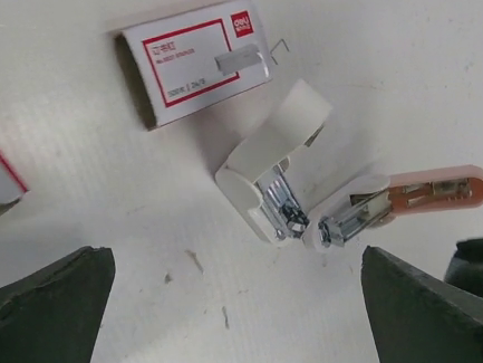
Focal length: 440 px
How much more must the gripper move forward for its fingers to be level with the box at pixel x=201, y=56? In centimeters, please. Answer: The box at pixel x=201, y=56: 8.3cm.
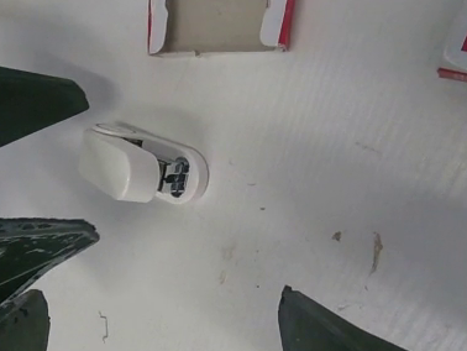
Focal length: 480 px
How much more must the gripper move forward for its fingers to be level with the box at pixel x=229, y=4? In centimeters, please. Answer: The box at pixel x=229, y=4: 13.4cm.
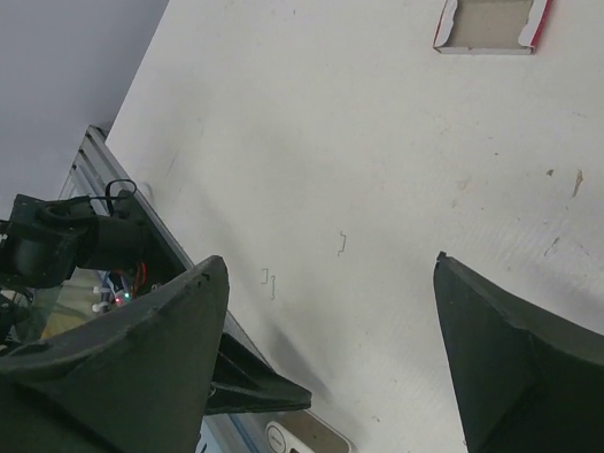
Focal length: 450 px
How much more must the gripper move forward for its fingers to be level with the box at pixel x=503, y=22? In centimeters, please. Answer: The box at pixel x=503, y=22: 20.4cm.
